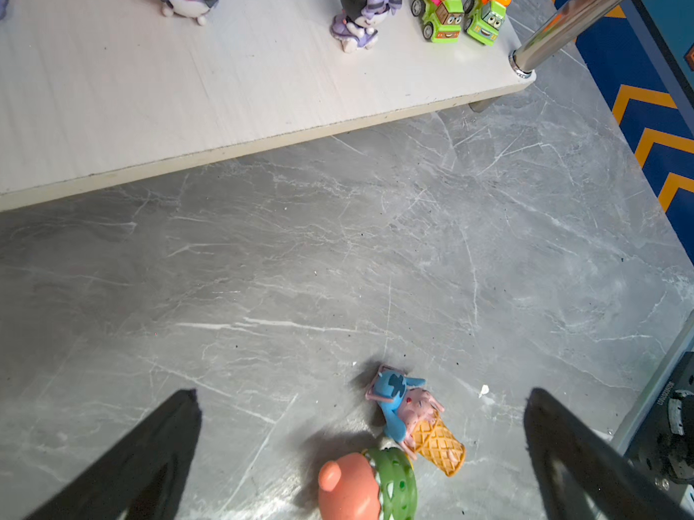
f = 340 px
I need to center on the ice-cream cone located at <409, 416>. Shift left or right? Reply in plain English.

The ice-cream cone located at <409, 416> is positioned to the gripper's right.

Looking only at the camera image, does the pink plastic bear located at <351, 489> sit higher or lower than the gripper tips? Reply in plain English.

The pink plastic bear located at <351, 489> is lower in the camera image.

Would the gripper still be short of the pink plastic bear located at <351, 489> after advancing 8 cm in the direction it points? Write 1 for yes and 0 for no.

0

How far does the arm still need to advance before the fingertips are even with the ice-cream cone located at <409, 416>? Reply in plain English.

The gripper's remaining advance to be level with the ice-cream cone located at <409, 416> is 8.5 cm.

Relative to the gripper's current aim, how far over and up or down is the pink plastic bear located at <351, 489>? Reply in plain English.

The alignment correction needed for the pink plastic bear located at <351, 489> in the gripper's own frame is 0.5 cm left and 13.4 cm down.

